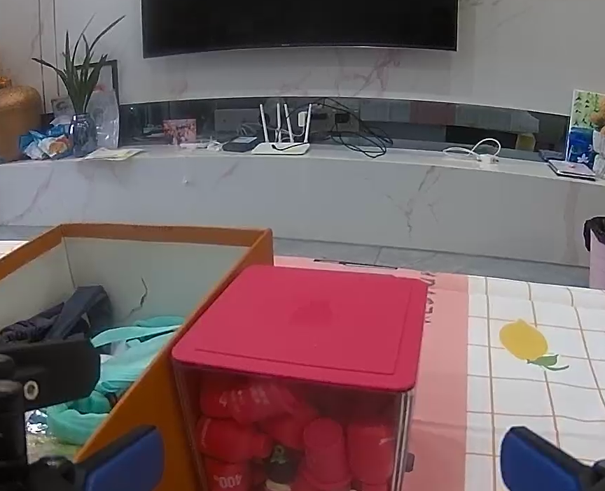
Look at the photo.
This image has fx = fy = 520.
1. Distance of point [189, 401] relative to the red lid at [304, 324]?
~0.070 m.
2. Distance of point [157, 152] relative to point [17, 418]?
~1.963 m.
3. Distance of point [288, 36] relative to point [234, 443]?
~1.729 m.
